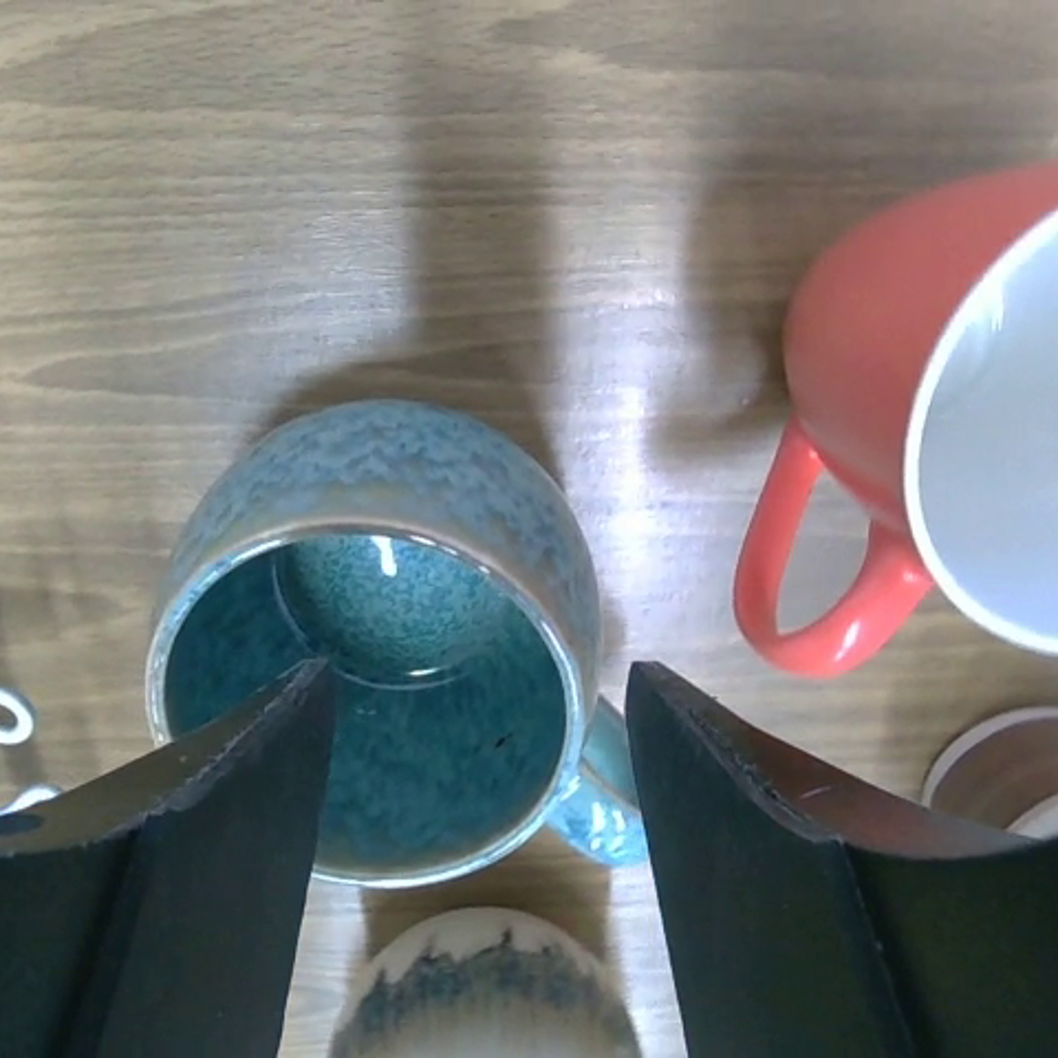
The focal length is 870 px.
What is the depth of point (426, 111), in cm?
20.9
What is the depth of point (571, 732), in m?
0.18
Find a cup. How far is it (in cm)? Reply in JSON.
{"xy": [391, 594], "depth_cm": 25.3}
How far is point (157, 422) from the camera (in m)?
0.24
